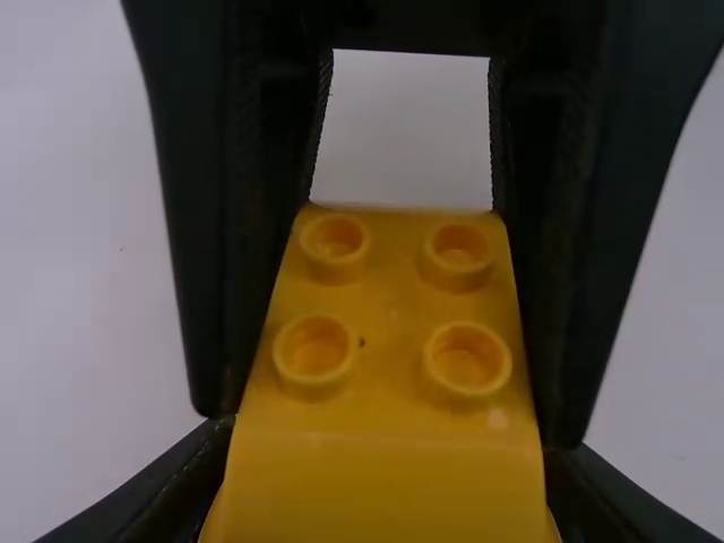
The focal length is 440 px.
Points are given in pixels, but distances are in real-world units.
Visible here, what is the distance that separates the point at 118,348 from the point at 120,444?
2.6cm

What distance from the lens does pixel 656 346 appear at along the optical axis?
12.0cm

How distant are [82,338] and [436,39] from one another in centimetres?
11.9

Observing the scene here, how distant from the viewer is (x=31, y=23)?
0.24m

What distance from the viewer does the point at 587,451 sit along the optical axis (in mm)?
67

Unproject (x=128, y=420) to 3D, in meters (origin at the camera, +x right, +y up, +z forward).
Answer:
(-0.059, -0.035, 0.106)

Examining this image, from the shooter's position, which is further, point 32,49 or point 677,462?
point 32,49

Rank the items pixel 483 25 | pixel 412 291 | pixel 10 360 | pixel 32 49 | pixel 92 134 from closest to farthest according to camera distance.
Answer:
pixel 412 291
pixel 483 25
pixel 10 360
pixel 92 134
pixel 32 49

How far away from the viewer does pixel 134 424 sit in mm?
105

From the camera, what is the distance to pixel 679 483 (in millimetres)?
99

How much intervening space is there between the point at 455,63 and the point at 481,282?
18.4 cm

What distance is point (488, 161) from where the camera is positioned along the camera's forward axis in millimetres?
168

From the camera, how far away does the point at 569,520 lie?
2.26 inches

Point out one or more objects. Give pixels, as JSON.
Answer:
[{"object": "studs", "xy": [458, 258]}]

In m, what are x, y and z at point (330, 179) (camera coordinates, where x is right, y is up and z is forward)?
(-0.015, 0.035, 0.161)

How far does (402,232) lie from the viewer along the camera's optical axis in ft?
0.23

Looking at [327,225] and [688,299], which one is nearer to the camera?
[327,225]

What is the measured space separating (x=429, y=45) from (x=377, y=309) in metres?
0.07
